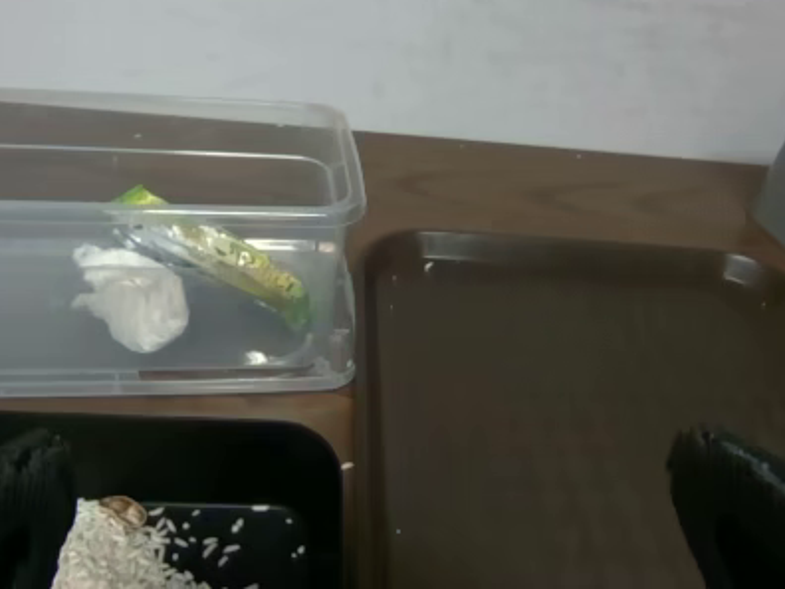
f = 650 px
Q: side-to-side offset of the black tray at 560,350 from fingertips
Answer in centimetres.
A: For the black tray at 560,350: 11.0 cm to the right.
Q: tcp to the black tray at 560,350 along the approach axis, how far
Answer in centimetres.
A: About 23.3 cm along the axis.
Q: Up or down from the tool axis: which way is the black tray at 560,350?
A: To aim directly at the black tray at 560,350, the end effector must shift, in its own frame, down.
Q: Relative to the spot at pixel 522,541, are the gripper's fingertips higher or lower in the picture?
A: The gripper's fingertips are higher in the picture.
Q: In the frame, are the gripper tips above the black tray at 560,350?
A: No.
